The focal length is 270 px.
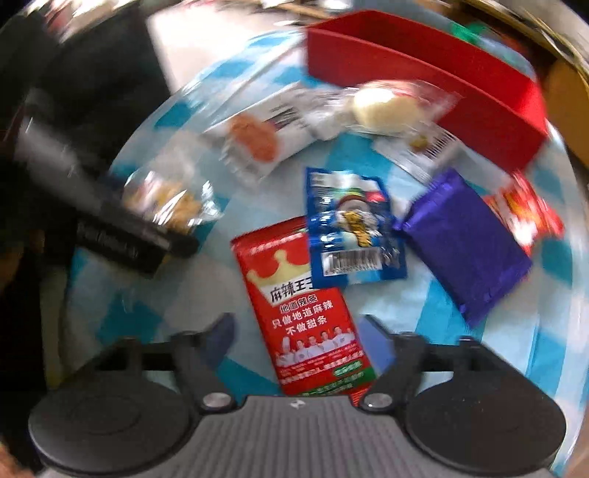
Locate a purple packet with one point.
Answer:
(467, 234)

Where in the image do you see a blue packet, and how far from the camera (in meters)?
(353, 224), 0.189 meters

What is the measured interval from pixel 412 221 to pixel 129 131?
0.50 meters

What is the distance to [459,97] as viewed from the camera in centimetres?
19.0

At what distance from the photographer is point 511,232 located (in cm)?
18.1

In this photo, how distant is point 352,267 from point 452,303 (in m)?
0.09

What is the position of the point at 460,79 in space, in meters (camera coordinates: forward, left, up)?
(0.179, -0.149, 0.161)

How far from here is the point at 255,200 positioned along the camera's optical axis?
8.78 inches

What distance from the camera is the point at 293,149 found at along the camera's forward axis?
0.23 metres

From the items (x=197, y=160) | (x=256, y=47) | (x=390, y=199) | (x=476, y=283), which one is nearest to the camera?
(x=476, y=283)

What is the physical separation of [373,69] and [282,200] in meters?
0.17

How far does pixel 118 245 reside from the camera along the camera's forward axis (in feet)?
0.38

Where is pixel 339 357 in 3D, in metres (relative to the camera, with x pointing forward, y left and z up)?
(0.166, -0.027, -0.065)

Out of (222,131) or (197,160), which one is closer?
(222,131)

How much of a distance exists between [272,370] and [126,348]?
0.11m

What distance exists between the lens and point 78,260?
211 mm

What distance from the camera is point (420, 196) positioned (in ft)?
0.64

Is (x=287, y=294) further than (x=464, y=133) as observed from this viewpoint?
No

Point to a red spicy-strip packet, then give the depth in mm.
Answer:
[308, 311], 175 mm

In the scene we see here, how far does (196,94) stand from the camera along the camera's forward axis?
299mm
